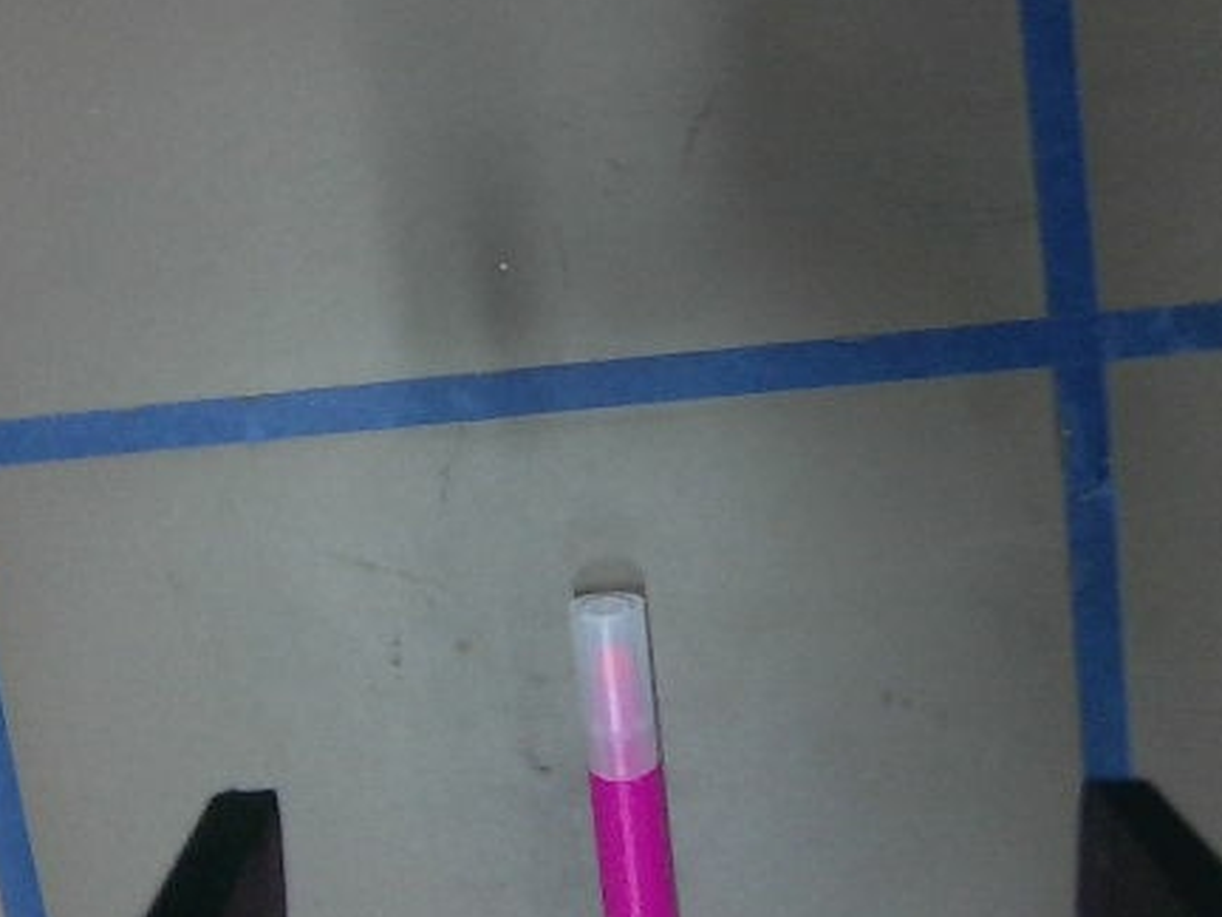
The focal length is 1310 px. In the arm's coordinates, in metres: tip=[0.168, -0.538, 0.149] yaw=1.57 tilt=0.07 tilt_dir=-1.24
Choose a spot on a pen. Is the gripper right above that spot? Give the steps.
Pen: at (637, 850)
Spot straight below the gripper: (669, 524)
Gap right in the image: about -0.007 m
Gap up in the image: about -0.067 m
Image right, in the arm's axes = (cos(yaw), sin(yaw)) = (cos(1.57), sin(1.57)) = (0.001, 1.000)
Image up, in the arm's axes = (-sin(yaw), cos(yaw)) = (-1.000, 0.001)
Move = gap right * image right + gap up * image up = -0.007 * (0.001, 1.000) + (-0.067) * (-1.000, 0.001) = (0.067, -0.007) m
New position = tip + move = (0.168, -0.538) + (0.067, -0.007) = (0.235, -0.545) m
Length of the move = sqrt(0.067^2 + (-0.007)^2) = 0.067 m
Lined up (within 0.02 m)? 0.067 >= 0.02, so no
